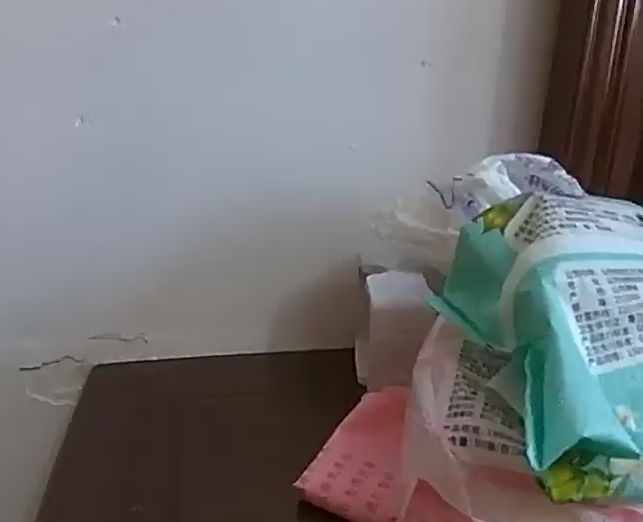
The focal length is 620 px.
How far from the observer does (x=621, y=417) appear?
0.563 feet

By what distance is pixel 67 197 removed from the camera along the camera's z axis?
13.93 inches

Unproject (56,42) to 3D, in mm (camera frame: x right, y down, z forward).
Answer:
(-162, -139, 328)

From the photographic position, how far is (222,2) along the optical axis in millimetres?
341

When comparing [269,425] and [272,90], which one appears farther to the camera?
[272,90]

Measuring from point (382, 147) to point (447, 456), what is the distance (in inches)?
9.38

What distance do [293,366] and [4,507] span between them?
0.811 feet

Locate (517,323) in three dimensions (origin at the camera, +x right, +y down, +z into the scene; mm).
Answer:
(63, 19, 189)

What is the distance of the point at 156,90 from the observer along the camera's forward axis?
1.143ft

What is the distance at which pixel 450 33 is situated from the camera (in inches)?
14.41

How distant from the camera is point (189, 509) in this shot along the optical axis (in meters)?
0.234

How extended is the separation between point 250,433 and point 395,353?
0.279 ft

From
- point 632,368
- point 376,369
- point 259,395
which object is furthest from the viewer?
point 259,395

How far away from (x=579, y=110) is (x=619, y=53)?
4.8 centimetres

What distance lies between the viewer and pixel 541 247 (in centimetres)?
19.6

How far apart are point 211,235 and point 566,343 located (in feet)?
0.829

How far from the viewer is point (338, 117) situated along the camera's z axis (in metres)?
0.370

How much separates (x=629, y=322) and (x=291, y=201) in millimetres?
237

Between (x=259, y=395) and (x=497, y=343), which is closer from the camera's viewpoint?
(x=497, y=343)

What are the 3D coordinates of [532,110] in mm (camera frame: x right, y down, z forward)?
(133, -107, 385)

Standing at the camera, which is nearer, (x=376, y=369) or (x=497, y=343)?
(x=497, y=343)

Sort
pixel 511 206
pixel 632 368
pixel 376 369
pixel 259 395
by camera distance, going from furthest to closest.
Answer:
pixel 259 395 → pixel 376 369 → pixel 511 206 → pixel 632 368

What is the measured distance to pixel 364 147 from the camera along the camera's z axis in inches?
14.88
